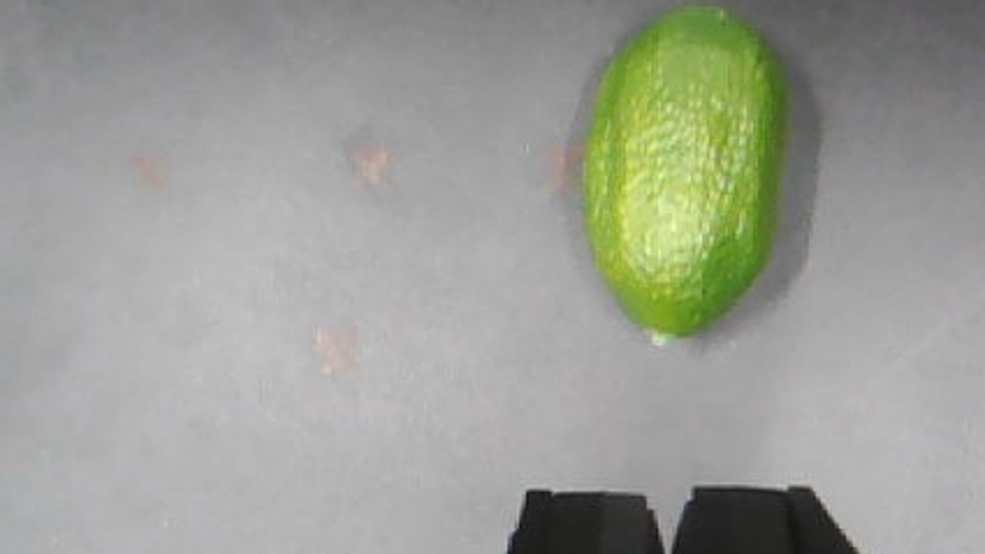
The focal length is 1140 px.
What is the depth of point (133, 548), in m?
0.313
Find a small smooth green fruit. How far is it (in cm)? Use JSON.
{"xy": [682, 161], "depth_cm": 26.5}
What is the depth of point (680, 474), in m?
0.305
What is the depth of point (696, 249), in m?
0.266
